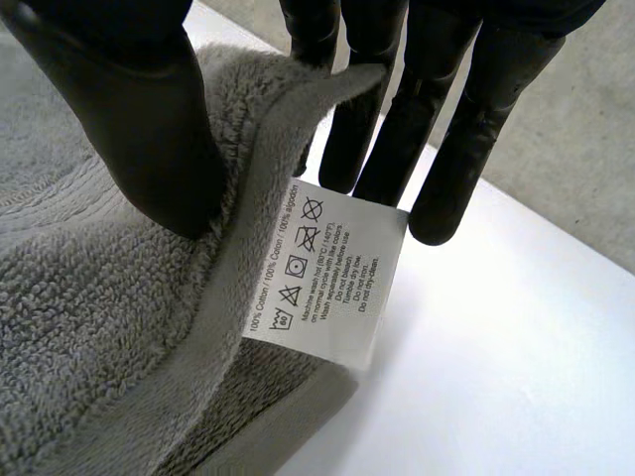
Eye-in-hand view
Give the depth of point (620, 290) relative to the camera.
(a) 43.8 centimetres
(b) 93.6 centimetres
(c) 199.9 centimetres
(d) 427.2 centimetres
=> a
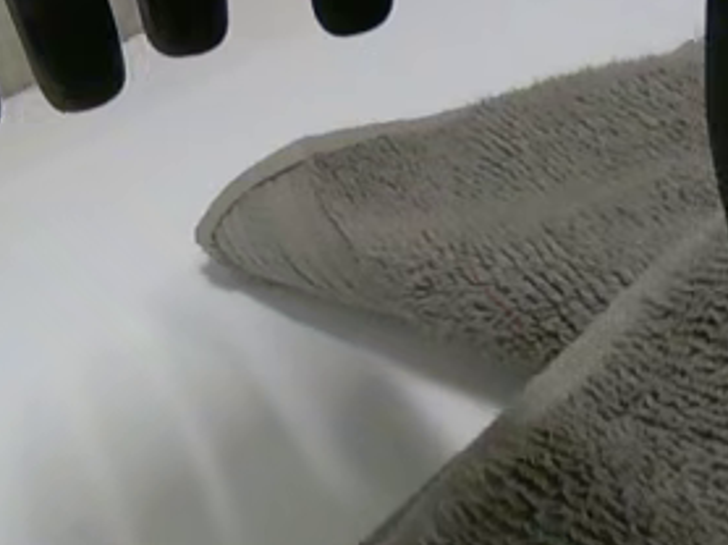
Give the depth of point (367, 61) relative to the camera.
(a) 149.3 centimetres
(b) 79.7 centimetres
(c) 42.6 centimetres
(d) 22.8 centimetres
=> c
